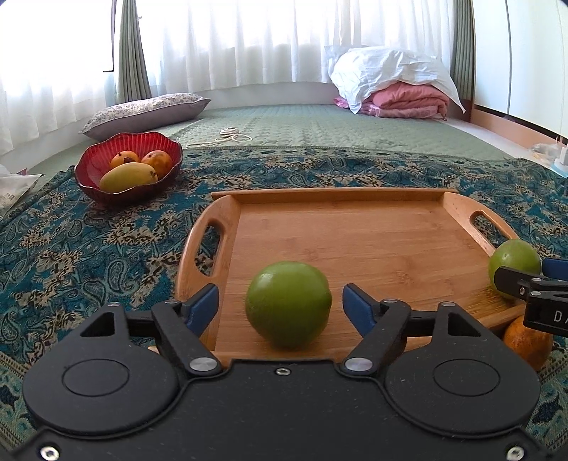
Please report the distance between the lens and pixel (173,264). Report lengths in centimeters. Reply in plain English. Relative to the camera, pixel (173,264) sits at a depth of 26.2 cm.
Please report the distance between the lens and pixel (81,88). Report lengths in centimeters. Reply in plain English. Relative to the camera, pixel (81,88) sits at a depth of 97.7 cm.
Please report the distance between the lens and pixel (392,131). Report lengths in centimeters. Reply in plain English. Relative to the camera, pixel (392,131) sits at a depth of 90.5 cm.
Please report the distance between the lens and pixel (297,122). Report lengths in centimeters. Reply in plain English. Relative to the camera, pixel (297,122) sits at a depth of 100.7 cm.
